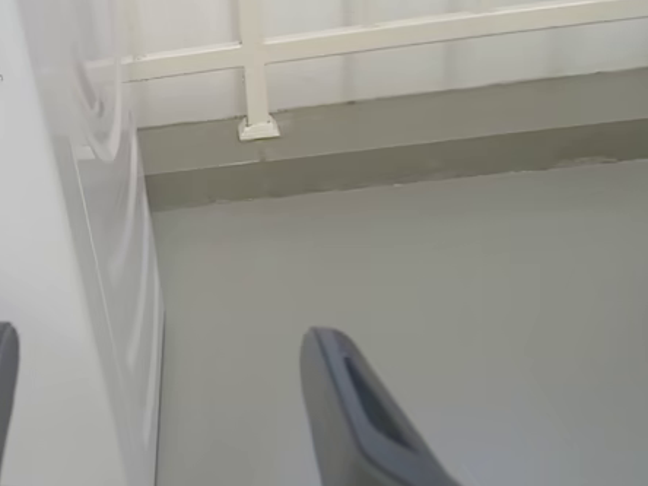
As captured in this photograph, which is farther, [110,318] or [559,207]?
[559,207]

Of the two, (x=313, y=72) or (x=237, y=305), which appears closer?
(x=237, y=305)

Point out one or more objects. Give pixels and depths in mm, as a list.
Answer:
- low grey kerb (518,123): 1298 mm
- white railing (518,10): 1281 mm

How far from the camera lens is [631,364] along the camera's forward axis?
850 mm

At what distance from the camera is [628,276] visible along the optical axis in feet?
3.312

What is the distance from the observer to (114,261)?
1.786ft

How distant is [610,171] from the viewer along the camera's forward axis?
128.5 centimetres

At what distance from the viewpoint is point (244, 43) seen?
1183 mm

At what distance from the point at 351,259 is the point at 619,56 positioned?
2.335ft

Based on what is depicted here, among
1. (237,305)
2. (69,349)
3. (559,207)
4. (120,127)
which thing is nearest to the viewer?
(69,349)

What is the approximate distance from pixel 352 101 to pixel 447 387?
0.720 metres

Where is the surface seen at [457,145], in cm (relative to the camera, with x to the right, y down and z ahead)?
(20.9, -16.0, 126.0)

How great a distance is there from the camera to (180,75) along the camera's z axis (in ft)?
3.843

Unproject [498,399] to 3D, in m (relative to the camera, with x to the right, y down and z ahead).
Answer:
(0.170, 0.158, 0.800)

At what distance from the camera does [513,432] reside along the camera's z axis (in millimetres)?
759

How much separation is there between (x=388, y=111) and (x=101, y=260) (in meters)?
0.952

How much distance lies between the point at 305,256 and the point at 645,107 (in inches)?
25.38

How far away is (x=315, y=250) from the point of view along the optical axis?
1.077m
